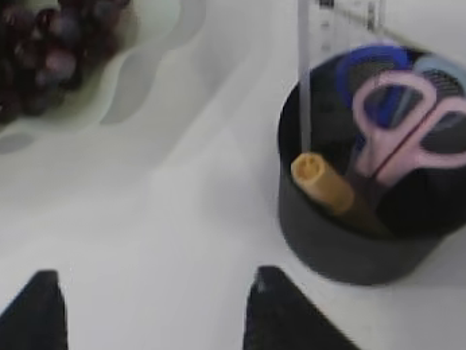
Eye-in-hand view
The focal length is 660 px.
[request] The orange-tipped glue stick located at column 318, row 179 vs. the scissors located at column 412, row 128 — which is nearer the gripper?
[reply] orange-tipped glue stick
